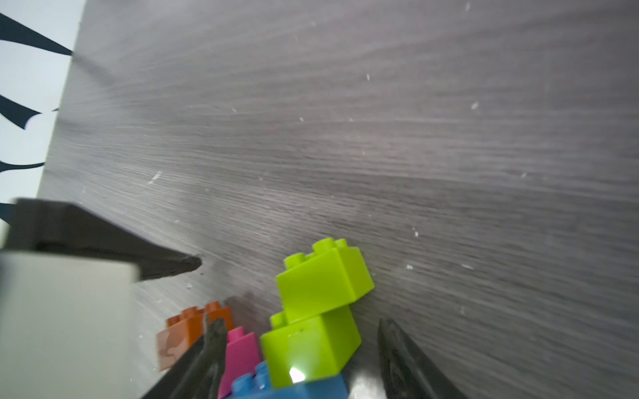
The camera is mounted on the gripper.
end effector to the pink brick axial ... 8 mm
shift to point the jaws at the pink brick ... 37 mm to the left, then 35 mm down
